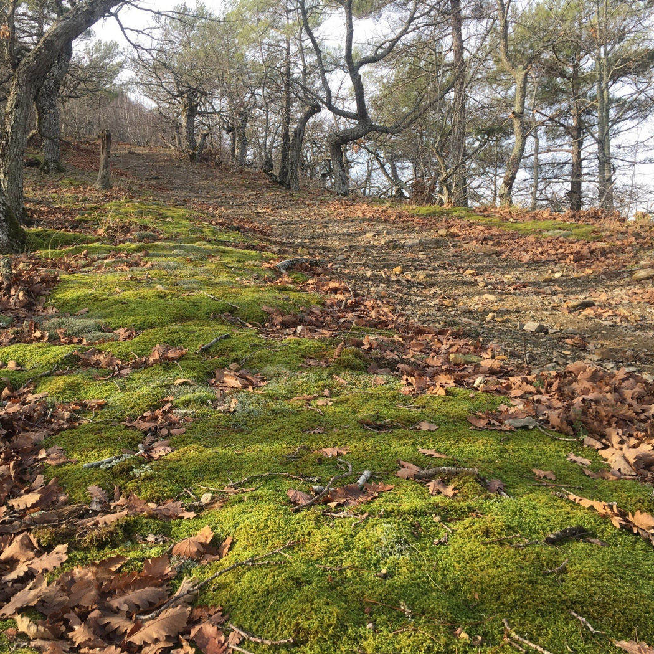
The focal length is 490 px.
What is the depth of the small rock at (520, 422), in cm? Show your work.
Opposite edges: (504, 422), (537, 422)
Real size: about 21.1 cm
Size in pixels = 537 - 504 = 33 px
Distance from the camera = focal length * real size / size in pixels = 490 * 21.1 / 33 = 313.3 cm
